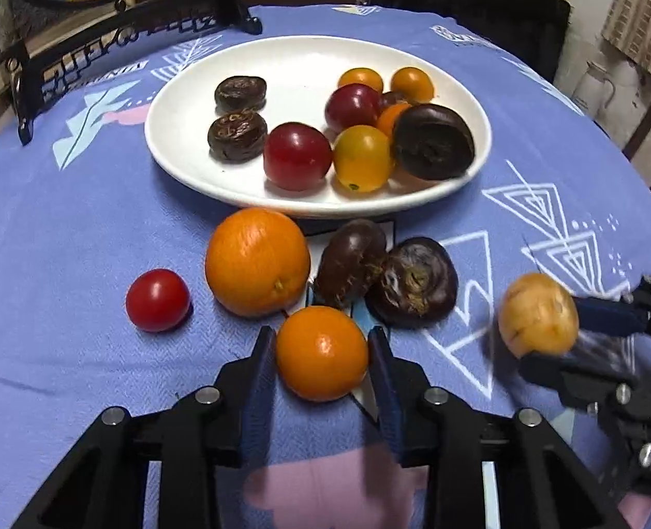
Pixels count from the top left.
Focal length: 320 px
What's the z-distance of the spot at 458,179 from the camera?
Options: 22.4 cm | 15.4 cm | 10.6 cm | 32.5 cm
15.4 cm
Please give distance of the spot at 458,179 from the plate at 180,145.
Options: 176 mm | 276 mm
176 mm
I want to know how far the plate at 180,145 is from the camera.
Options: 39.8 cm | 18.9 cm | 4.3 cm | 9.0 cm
18.9 cm
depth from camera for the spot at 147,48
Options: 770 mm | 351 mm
351 mm
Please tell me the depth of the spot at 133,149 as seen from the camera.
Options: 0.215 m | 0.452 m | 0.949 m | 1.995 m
0.215 m
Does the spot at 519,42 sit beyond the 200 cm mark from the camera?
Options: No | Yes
No
